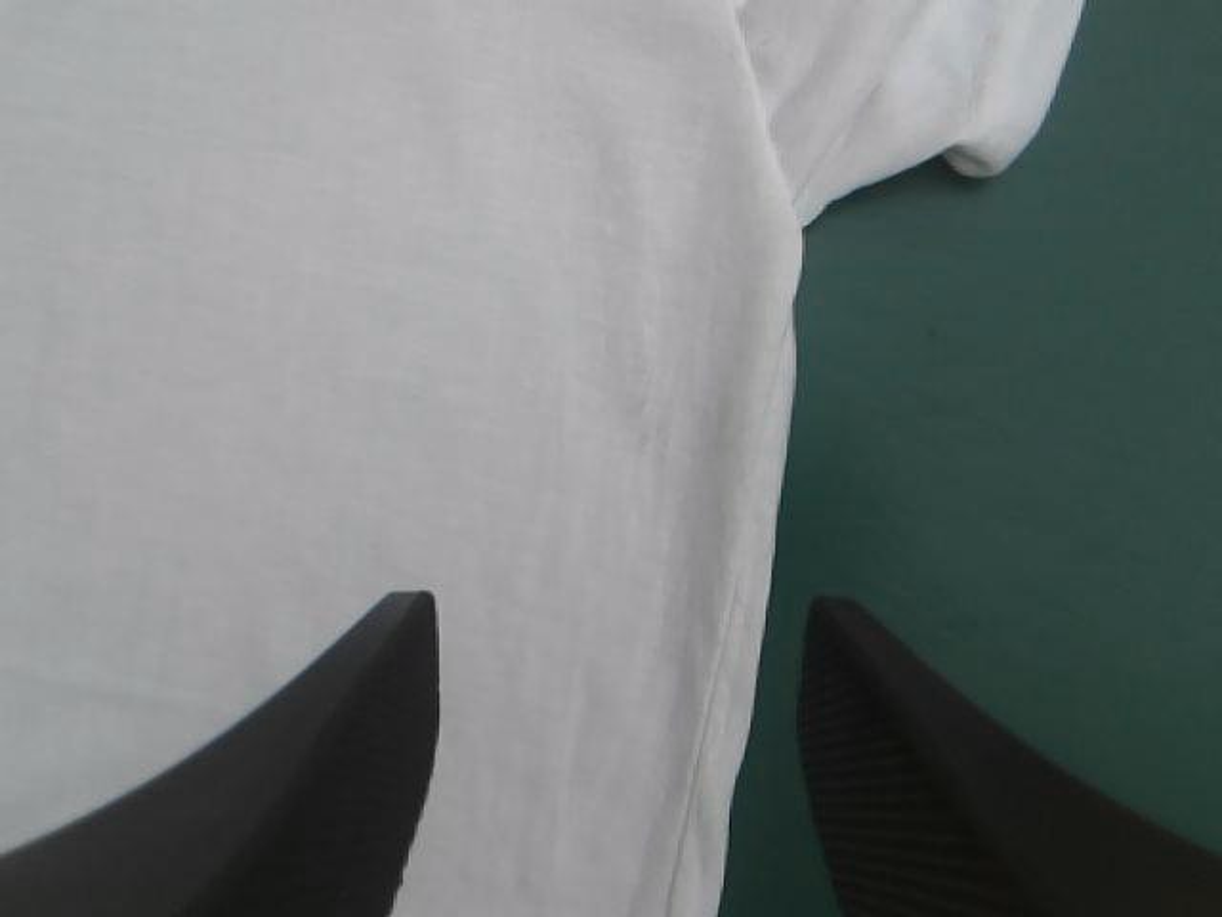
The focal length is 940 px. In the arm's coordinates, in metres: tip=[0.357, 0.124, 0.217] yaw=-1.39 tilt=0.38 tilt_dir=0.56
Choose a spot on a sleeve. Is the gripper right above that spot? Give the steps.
Sleeve: at (875, 86)
Spot straight below the gripper: (681, 533)
Gap right in the image ≈ 0.048 m
Gap up in the image ≈ 0.120 m
Image right, in the arm's axes = (cos(yaw), sin(yaw)) = (cos(-1.39), sin(-1.39)) = (0.180, -0.984)
Image up, in the arm's axes = (-sin(yaw), cos(yaw)) = (0.984, 0.180)
Move = gap right × image right + gap up × image up = 0.048 × (0.180, -0.984) + 0.120 × (0.984, 0.180) = (0.127, -0.026) m
Goal = tip + move = (0.357, 0.124) + (0.127, -0.026) = (0.484, 0.098) m
Distance to move = √(0.127² + (-0.026)²) = 0.130 m
Lined up (within 0.02 m)? 0.130 ≥ 0.02, so no
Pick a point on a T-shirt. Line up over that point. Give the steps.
T-shirt: at (396, 295)
Spot straight below the gripper: (681, 533)
Gap right in the image ≈ -0.084 m
Gap up in the image ≈ 0.064 m
Image right, in the arm's axes = (cos(yaw), sin(yaw)) = (cos(-1.39), sin(-1.39)) = (0.180, -0.984)
Image up, in the arm's axes = (-sin(yaw), cos(yaw)) = (0.984, 0.180)
Move = gap right × image right + gap up × image up = -0.084 × (0.180, -0.984) + 0.064 × (0.984, 0.180) = (0.048, 0.094) m
Goal = tip + move = (0.357, 0.124) + (0.048, 0.094) = (0.405, 0.218) m
Distance to move = √(0.048² + 0.094²) = 0.106 m
Lined up already (within 0.02 m)? 0.106 ≥ 0.02, so no
